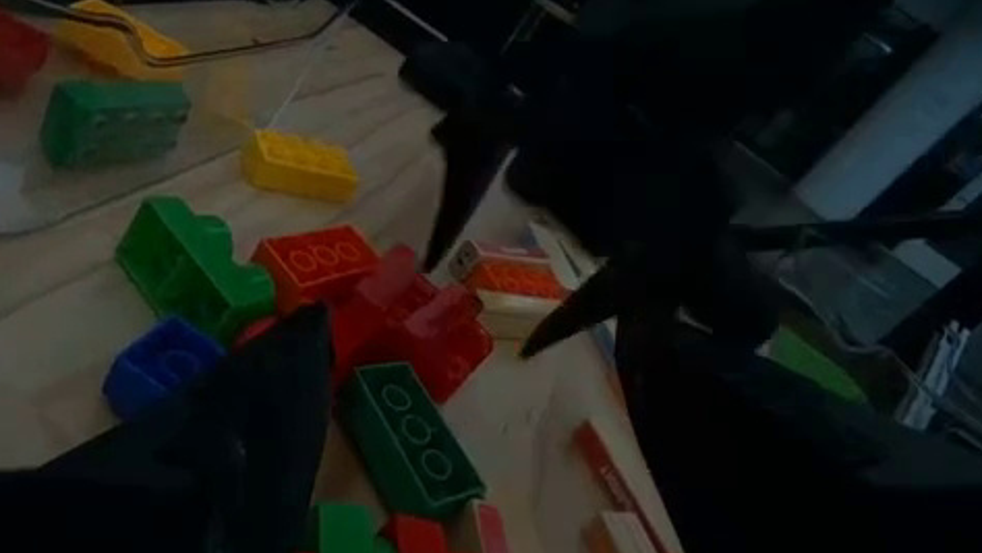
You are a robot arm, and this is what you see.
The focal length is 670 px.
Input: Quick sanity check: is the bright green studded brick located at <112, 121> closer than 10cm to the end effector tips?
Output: No.
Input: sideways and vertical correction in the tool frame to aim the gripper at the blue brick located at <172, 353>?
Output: 10.1cm to the left; 7.4cm down.
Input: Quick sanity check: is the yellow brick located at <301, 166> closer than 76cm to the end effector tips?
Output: Yes.
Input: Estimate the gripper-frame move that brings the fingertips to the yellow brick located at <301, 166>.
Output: 8.2cm to the left; 5.1cm down; 29.5cm forward.
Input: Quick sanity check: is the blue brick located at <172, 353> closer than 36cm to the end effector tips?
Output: Yes.
